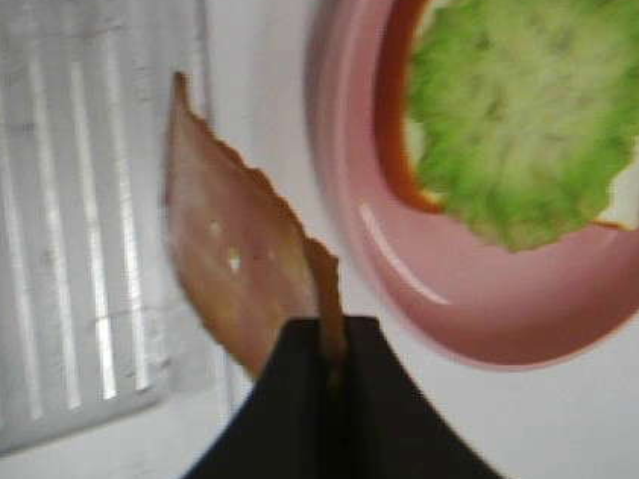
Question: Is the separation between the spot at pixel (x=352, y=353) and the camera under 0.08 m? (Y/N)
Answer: N

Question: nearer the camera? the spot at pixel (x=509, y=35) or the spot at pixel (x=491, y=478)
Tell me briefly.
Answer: The spot at pixel (x=491, y=478) is in front.

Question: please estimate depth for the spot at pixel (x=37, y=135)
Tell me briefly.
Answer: Its depth is about 0.227 m.

